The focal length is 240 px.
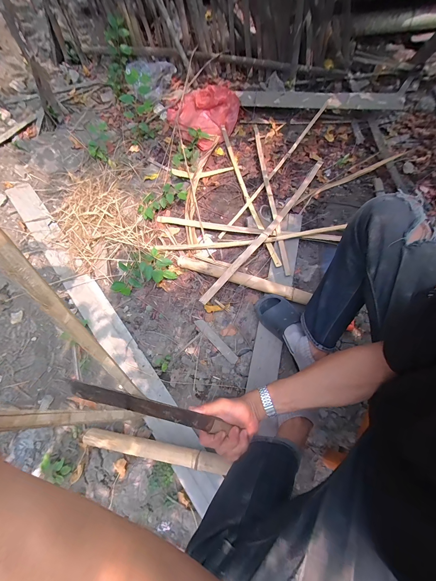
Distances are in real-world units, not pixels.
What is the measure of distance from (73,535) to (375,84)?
1.818m

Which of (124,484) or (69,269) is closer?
(124,484)

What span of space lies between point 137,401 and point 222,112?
136.3 cm

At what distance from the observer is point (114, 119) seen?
4.345 feet

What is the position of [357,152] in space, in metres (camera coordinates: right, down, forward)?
(0.653, -0.643, 1.136)

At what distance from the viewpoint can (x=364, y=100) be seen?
114.8 cm

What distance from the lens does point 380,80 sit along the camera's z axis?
48.34 inches

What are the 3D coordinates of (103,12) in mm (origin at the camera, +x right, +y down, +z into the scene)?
(-570, -1381, 1206)

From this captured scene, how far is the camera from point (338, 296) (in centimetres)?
62.3

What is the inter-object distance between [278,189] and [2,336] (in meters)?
1.242

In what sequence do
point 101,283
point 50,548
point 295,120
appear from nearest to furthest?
point 50,548 < point 101,283 < point 295,120

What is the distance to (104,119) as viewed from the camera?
51.96 inches

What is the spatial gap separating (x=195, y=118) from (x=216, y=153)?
22.7 cm

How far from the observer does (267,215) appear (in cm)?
102.0

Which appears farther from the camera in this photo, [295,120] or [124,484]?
[295,120]

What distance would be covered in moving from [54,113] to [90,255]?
85.6 cm

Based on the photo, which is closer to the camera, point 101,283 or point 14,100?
point 101,283

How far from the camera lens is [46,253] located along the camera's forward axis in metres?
1.026

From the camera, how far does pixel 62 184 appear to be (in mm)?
1142

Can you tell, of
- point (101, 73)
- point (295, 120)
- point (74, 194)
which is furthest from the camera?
point (101, 73)

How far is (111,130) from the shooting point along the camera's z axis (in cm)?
129.5

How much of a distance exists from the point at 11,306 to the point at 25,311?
0.055 metres

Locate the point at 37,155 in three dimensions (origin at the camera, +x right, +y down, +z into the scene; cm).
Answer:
(-88.8, -66.5, 119.9)
